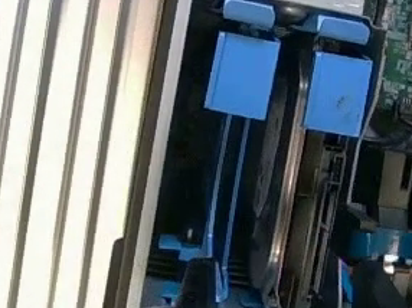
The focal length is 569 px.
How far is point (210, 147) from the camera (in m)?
0.223
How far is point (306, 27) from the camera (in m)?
0.201
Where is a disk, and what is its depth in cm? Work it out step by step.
Position in the image: (290, 193)
Edges: (262, 297), (293, 58)
Apparent size = √((293 − 262)² + (297 − 58)²) = 241 px
Real size ≈ 9.1 cm
Depth = focal length × real size ÷ apparent size = 569 × 9.1 ÷ 241 = 21.5 cm
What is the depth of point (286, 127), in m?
0.206
